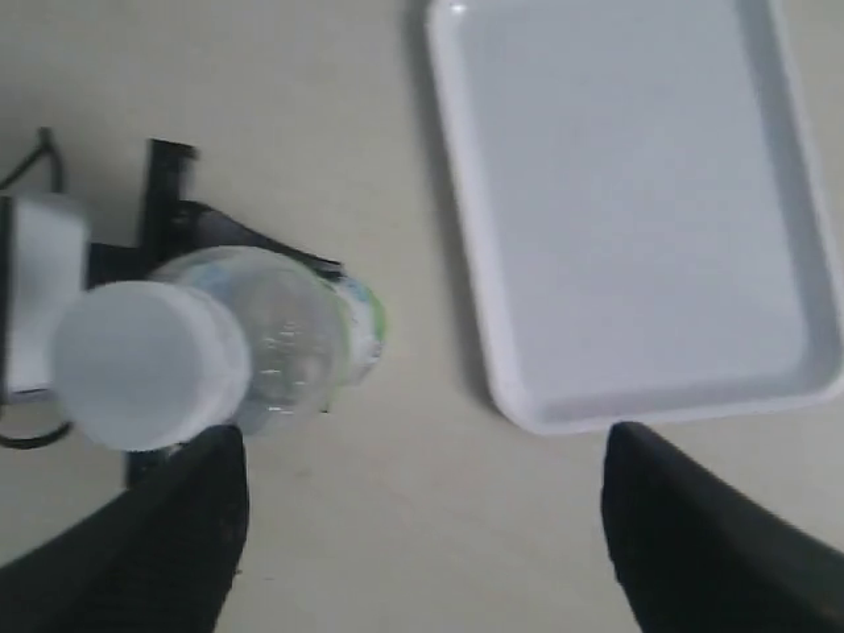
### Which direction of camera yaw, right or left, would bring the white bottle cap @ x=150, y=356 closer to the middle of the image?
left

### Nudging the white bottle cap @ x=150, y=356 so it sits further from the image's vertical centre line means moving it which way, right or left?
left

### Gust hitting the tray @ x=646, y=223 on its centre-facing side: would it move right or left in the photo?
right

